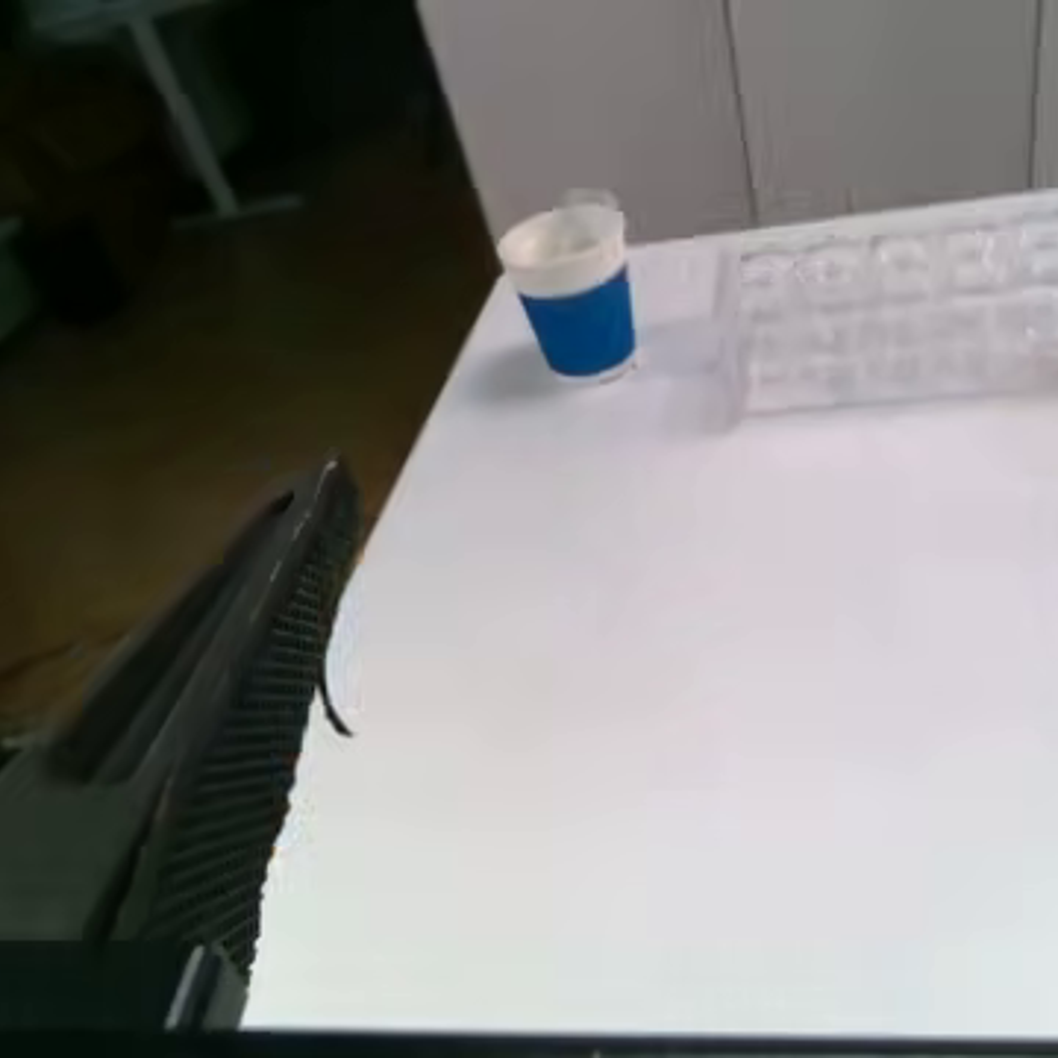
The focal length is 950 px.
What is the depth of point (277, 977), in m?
0.352
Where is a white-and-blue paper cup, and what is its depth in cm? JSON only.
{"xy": [565, 248], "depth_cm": 58.5}
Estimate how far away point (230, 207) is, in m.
3.343
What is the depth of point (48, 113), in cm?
294.3
